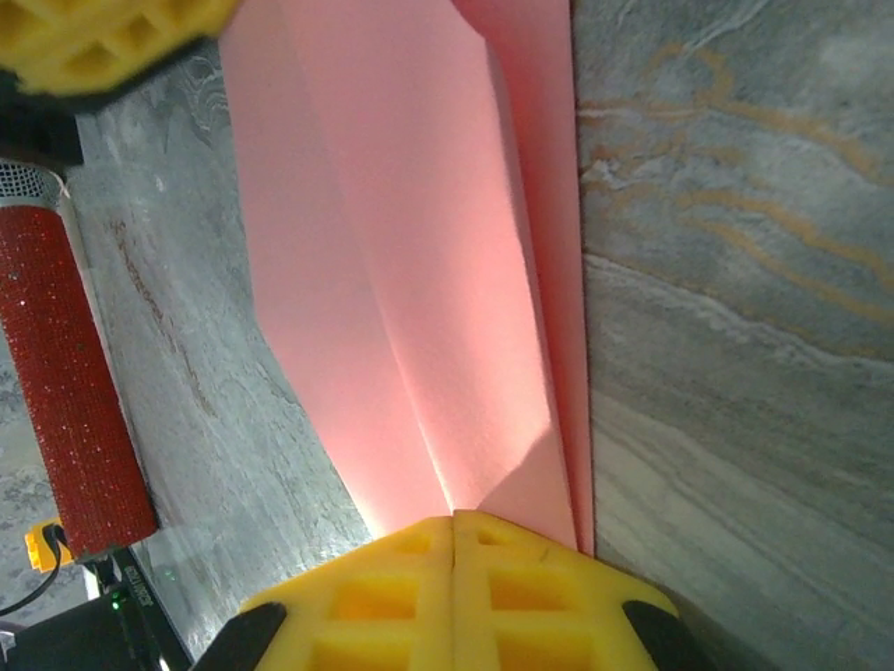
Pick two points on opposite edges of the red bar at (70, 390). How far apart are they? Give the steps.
Real size ≈ 18.4 cm
Opposite edges: (14, 206), (117, 544)
Size in pixels = sqrt((117 - 14)^2 + (544 - 206)^2) = 353 px
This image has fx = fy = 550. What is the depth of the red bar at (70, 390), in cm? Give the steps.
Distance = focal length * real size / size in pixels = 550 * 18.4 / 353 = 28.7 cm
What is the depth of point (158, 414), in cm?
24.5
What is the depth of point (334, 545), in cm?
13.7
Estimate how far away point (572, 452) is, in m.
0.07
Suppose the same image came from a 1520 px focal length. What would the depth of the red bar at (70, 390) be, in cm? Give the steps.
Distance = focal length * real size / size in pixels = 1520 * 18.4 / 353 = 79.2 cm
